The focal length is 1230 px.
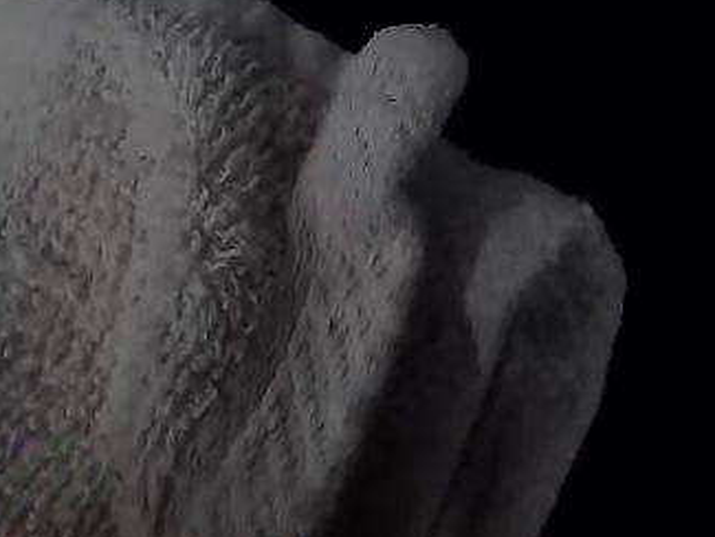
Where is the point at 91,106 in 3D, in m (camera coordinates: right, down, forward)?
(-0.032, -0.019, 0.144)

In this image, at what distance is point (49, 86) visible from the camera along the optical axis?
0.486 feet

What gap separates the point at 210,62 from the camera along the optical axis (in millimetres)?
134

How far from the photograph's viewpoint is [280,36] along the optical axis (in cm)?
13.9

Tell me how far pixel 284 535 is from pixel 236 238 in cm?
3.2

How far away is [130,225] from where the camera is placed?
0.453 feet

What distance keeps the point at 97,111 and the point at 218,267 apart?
2.9cm

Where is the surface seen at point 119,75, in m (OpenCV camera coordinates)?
(-0.028, -0.023, 0.142)

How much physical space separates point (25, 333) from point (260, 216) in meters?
0.036

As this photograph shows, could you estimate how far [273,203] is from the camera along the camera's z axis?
0.131 metres

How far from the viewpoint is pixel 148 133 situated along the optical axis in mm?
137

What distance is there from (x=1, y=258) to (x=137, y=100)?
0.091 ft

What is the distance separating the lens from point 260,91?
5.27 inches

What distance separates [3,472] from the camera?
141mm

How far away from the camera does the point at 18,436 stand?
142 mm

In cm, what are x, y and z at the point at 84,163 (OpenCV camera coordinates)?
(-3.3, -1.2, 14.3)

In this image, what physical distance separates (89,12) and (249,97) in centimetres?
2.8

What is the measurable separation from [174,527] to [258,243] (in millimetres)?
32
